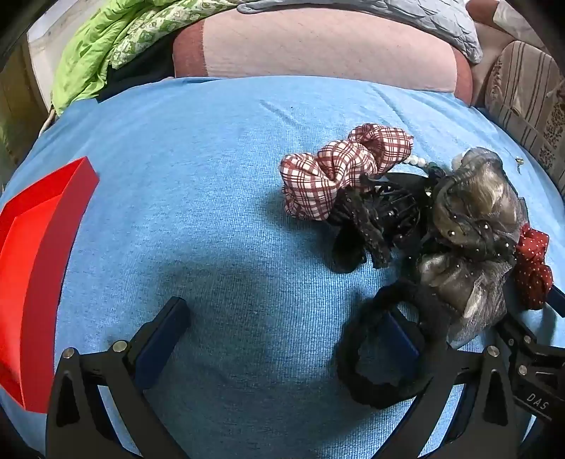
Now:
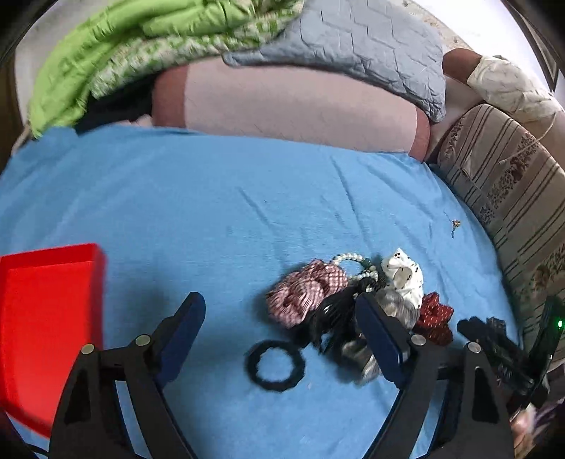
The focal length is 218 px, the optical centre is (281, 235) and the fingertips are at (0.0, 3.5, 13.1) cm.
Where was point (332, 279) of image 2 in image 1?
[389, 142]
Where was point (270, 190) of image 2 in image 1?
[297, 100]
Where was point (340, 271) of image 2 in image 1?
[401, 132]
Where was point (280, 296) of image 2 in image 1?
[302, 159]
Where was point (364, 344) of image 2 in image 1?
[455, 262]
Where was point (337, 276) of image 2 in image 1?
[395, 138]
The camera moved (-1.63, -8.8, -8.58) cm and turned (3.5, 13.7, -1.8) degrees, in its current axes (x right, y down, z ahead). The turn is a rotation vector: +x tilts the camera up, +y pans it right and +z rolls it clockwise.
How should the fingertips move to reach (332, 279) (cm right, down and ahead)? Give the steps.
In image 1: (389, 142)
Lens distortion: too large to triangulate
Depth by eye ≈ 19.9 cm
Right of the camera ≈ 4.9 cm
Down from the camera ≈ 4.2 cm
Offset = (right, down, depth) − fingertips = (4.9, 4.2, 19.9) − (0.0, 3.5, 13.1) = (4.9, 0.7, 6.8) cm
Between the fingers? no
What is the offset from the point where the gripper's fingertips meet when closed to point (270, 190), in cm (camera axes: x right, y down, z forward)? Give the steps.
In image 1: (297, 100)
Lens distortion: too large to triangulate
Depth by eye ≈ 33.8 cm
Right of the camera ≈ -1.6 cm
Down from the camera ≈ -7.1 cm
Offset = (right, down, depth) − fingertips = (-1.6, -7.1, 33.8) − (0.0, 3.5, 13.1) = (-1.6, -10.6, 20.7) cm
Between the fingers? no
